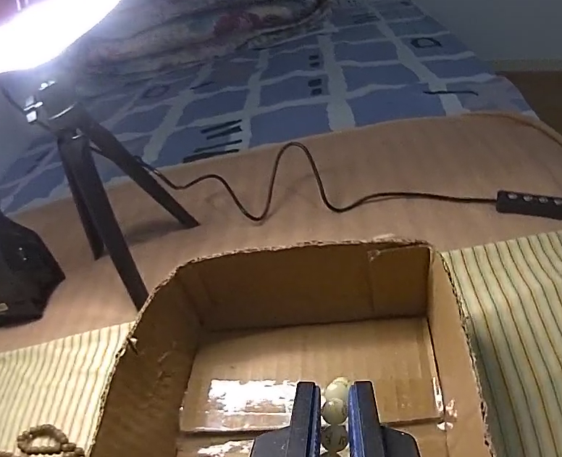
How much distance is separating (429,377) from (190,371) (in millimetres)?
150

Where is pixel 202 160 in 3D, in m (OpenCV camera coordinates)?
(-0.098, -0.085, 0.546)

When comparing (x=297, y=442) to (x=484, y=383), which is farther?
(x=484, y=383)

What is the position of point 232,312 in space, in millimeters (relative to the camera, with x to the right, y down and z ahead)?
(-32, 54, 290)

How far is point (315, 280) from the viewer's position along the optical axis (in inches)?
10.62

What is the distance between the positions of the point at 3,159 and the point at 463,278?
0.982 m

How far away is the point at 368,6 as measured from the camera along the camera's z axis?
48.94 inches

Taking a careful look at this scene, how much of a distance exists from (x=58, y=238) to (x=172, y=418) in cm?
34.9

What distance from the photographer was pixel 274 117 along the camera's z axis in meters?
0.639

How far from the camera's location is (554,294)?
0.257 metres

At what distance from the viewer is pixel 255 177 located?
48.3 centimetres

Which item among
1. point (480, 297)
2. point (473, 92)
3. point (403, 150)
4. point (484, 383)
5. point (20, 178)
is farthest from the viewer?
point (20, 178)

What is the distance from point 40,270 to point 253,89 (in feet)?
1.672

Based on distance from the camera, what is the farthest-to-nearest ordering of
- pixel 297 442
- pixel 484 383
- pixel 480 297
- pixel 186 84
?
1. pixel 186 84
2. pixel 480 297
3. pixel 484 383
4. pixel 297 442

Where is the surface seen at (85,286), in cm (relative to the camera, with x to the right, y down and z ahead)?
(-19.5, 5.2, 40.9)

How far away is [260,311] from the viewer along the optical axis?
288 mm

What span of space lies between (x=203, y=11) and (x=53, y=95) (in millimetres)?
791

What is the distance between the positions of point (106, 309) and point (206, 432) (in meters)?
0.179

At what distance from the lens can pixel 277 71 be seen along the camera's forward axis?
2.735 feet

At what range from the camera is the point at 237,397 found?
0.254 m

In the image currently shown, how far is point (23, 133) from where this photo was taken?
947 mm

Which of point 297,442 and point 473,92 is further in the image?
point 473,92

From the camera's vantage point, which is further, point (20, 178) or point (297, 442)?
point (20, 178)
